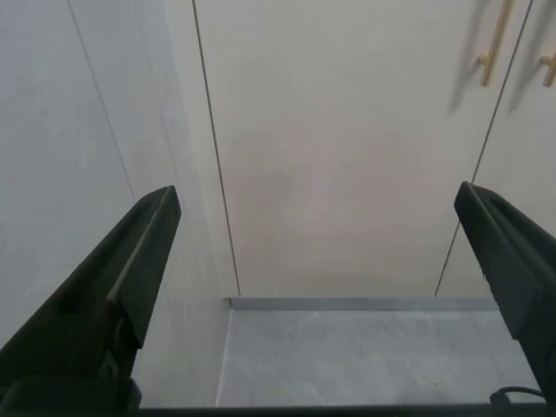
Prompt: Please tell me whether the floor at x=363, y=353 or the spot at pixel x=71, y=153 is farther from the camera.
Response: the floor at x=363, y=353

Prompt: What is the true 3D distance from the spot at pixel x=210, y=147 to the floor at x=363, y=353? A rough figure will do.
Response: approximately 0.54 meters

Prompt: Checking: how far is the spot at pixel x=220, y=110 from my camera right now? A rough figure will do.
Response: approximately 0.50 meters

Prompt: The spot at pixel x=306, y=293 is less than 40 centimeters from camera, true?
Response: no

